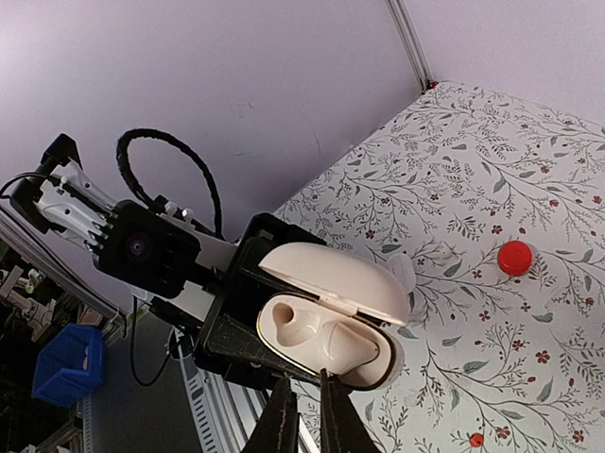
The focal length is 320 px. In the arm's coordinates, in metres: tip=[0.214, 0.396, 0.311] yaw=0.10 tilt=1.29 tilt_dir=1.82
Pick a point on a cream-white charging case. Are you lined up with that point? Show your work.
Cream-white charging case: pixel (318, 332)
Where the gripper would land if it went straight down: (436, 446)
Offset right in the image ≈ 0.007 m (measured in the arm's xy plane; from this camera angle, the point appears left of the landing spot)
Offset up in the image ≈ 0.016 m
Image right, in the arm's axes = (cos(yaw), sin(yaw)) = (cos(0.10), sin(0.10)) = (0.995, 0.100)
Image up, in the arm's axes = (-sin(yaw), cos(yaw)) = (-0.100, 0.995)
Move = offset right × image right + offset up × image up = 0.007 × (0.995, 0.100) + 0.016 × (-0.100, 0.995) = (0.005, 0.017) m
New position = tip + move = (0.214, 0.396) + (0.005, 0.017) = (0.219, 0.413) m
Length of the move = √(0.005² + 0.017²) = 0.018 m
Lined up (within 0.02 m)? 0.018 < 0.02, so yes
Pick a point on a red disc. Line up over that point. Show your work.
Red disc: pixel (515, 257)
Where the gripper would land if it went straight down: (436, 446)
Offset right in the image ≈ 0.160 m
Offset up in the image ≈ 0.194 m
Image right, in the arm's axes = (cos(yaw), sin(yaw)) = (cos(0.10), sin(0.10)) = (0.995, 0.100)
Image up, in the arm's axes = (-sin(yaw), cos(yaw)) = (-0.100, 0.995)
Move = offset right × image right + offset up × image up = 0.160 × (0.995, 0.100) + 0.194 × (-0.100, 0.995) = (0.140, 0.209) m
New position = tip + move = (0.214, 0.396) + (0.140, 0.209) = (0.354, 0.605) m
Length of the move = √(0.140² + 0.209²) = 0.252 m
Lined up to begin with (within 0.02 m)? 0.252 ≥ 0.02, so no
